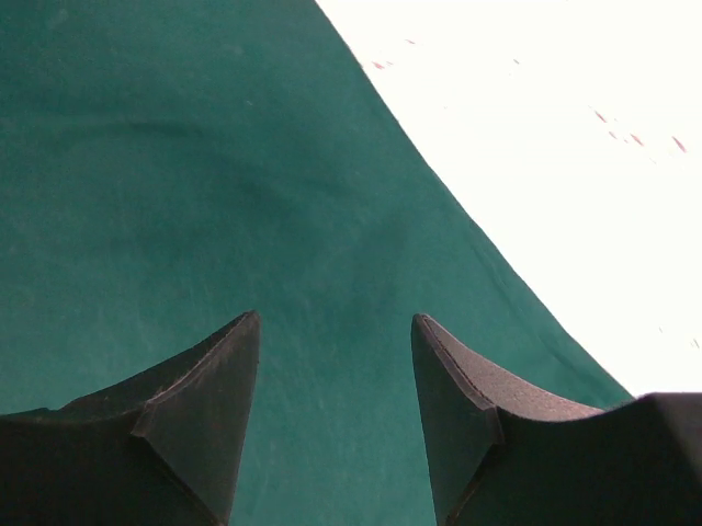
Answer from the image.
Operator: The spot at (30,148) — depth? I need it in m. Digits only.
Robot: 0.174
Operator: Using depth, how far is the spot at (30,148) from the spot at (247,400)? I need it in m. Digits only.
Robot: 0.141
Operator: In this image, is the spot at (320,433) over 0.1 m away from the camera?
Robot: yep
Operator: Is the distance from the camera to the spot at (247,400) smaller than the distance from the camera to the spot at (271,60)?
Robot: yep
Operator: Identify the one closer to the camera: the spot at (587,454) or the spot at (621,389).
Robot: spot at (587,454)
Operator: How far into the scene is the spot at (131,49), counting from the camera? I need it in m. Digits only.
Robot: 0.176
